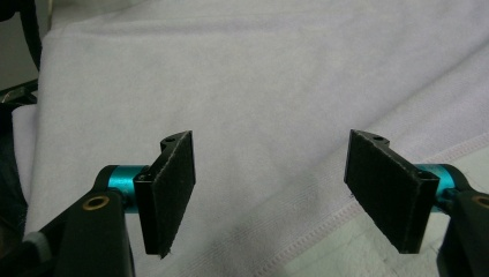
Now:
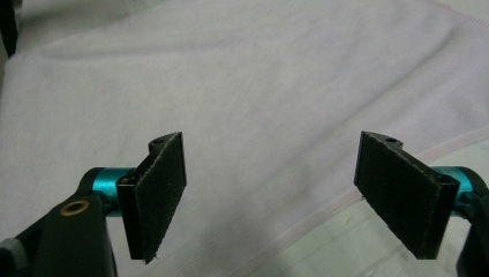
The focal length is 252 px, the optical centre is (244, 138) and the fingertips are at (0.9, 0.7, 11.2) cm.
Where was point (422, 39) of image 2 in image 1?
[472, 29]
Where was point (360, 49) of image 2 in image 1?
[408, 36]
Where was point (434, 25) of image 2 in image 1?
[482, 17]
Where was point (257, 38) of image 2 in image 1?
[302, 22]
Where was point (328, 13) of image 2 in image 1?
[371, 2]
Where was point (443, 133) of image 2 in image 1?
out of view
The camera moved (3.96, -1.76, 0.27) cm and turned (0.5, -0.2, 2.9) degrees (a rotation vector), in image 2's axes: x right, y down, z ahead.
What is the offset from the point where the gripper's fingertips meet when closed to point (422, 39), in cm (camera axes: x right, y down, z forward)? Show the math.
Match in image 1: (472, 29)
Lens distortion: small
Without the rotation = (472, 29) rotated by (-0.5, 0.2, -2.9) degrees = (467, 20)
Shift in x = 467 - 422 = 45 px
Pixels from centre = 467 - 244 = 223 px
Depth = (focal length * move right - pixels from centre * move ahead) / shift = (252 * 3.96 - 223 * 0.27) / 45 = (997.92 - 60.21) / 45 = 937.71 / 45 = 20.8 cm
Right of the camera ~ 14.9 cm
Down from the camera ~ -8.2 cm
Offset = (right, down, depth) - fingertips = (14.9, -8.2, 20.8) - (0.9, 0.7, 11.2) = (14.0, -8.9, 9.6) cm
Between the fingers? no
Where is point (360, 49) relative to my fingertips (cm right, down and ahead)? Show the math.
Match in image 1: (408, 36)
Lens distortion: small
Without the rotation = (408, 36) rotated by (-0.5, 0.2, -2.9) degrees = (403, 30)
Shift in x = 403 - 360 = 43 px
Pixels from centre = 403 - 244 = 159 px
Depth = (focal length * move right - pixels from centre * move ahead) / shift = (252 * 3.96 - 159 * 0.27) / 43 = (997.92 - 42.93) / 43 = 954.99 / 43 = 22.2 cm
Right of the camera = (x - centre x) * depth / focal length = (360 - 244) * 22.2 / 252 = 10.2 cm
Down from the camera = (y - centre y) * depth / focal length = (49 - 138) * 22.2 / 252 = -7.8 cm
Offset = (right, down, depth) - fingertips = (10.2, -7.8, 22.2) - (0.9, 0.7, 11.2) = (9.3, -8.5, 11.0) cm
Between the fingers? no
